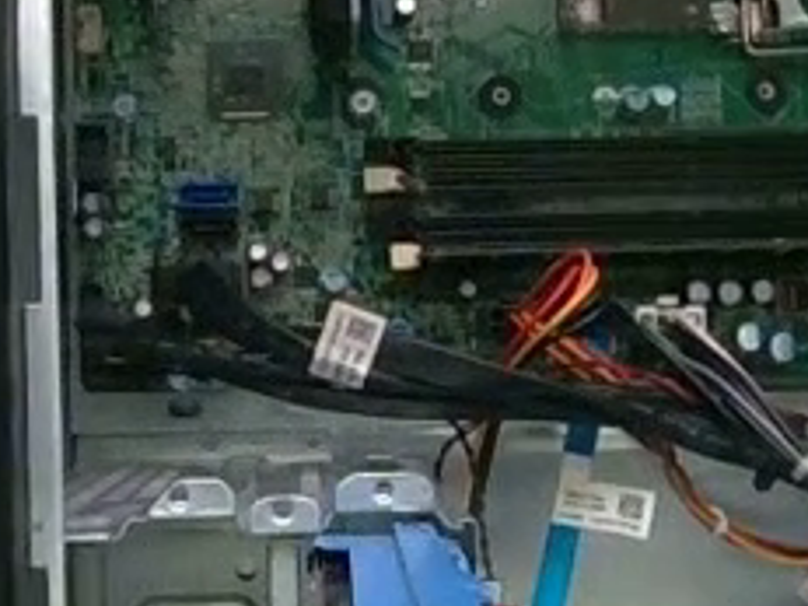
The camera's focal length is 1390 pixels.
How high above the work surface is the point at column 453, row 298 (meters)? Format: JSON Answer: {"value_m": 0.017}
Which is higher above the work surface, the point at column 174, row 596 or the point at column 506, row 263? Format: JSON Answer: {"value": "point at column 506, row 263"}
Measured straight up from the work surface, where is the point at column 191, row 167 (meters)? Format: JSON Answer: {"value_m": 0.016}
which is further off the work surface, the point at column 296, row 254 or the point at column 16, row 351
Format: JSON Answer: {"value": "point at column 16, row 351"}
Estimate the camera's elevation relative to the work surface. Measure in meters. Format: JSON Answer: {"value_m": 0.403}
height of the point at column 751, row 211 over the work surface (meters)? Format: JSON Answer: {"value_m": 0.023}
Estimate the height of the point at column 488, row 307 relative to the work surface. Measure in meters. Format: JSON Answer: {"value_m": 0.020}
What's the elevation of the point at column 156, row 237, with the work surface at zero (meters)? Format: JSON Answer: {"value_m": 0.017}
